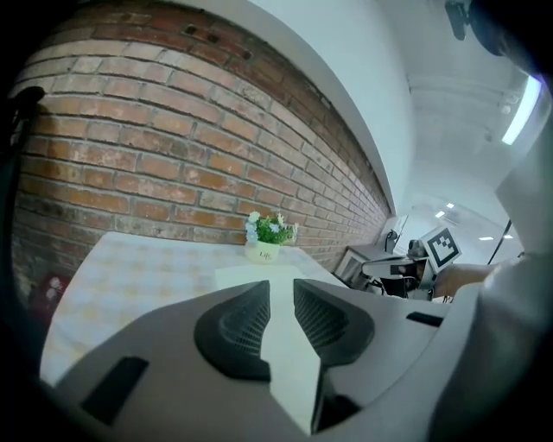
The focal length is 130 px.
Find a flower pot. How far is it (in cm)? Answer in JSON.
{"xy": [260, 252], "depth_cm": 42.3}
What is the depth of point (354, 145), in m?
0.660
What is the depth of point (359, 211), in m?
1.038
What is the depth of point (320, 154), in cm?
54.0
